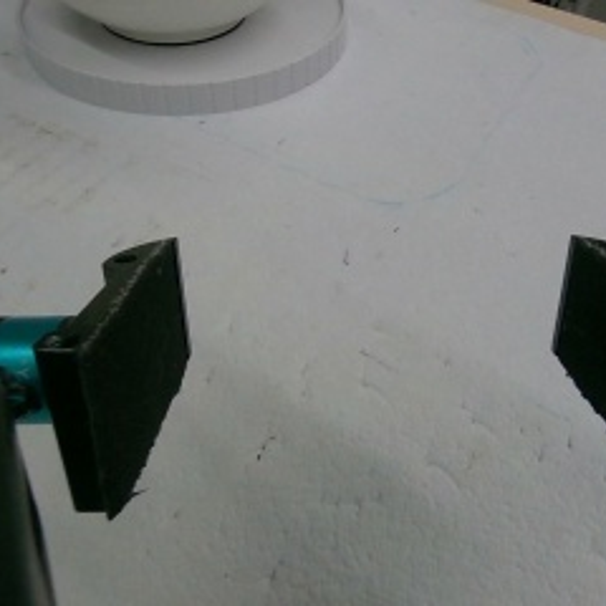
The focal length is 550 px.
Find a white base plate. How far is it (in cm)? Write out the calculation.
Location: (233, 71)
Endpoints: (29, 58), (339, 58)
Apparent size = 339 − 29 = 310 px
Real size ≈ 14.8 cm
Distance from the camera = focal length × real size / apparent size = 550 × 14.8 / 310 = 26.3 cm
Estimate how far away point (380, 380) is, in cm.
16.4
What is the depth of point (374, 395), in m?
0.161
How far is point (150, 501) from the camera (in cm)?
13.9
